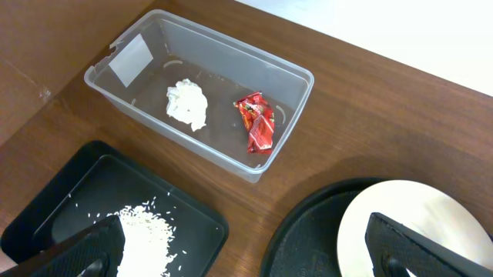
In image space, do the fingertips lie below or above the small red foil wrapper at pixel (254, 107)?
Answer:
Below.
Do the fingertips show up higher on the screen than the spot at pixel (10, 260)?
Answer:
Yes.
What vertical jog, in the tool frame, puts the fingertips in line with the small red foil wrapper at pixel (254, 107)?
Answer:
Down by 2.7 inches.
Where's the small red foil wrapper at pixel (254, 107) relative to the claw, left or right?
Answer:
Right.
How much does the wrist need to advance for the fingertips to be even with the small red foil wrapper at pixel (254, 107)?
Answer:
13.3 inches.
